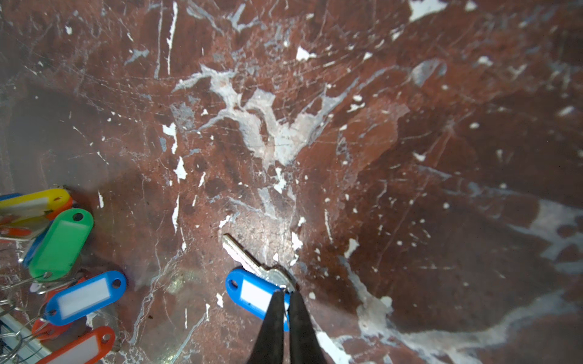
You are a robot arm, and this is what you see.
Question: Can I get the width of the blue tag @ (86, 297)?
Answer: Roughly 2.2 cm.

Question: ok so the blue tag @ (86, 297) and the silver key @ (274, 274), which one is further away from the camera in this shot
Answer: The blue tag.

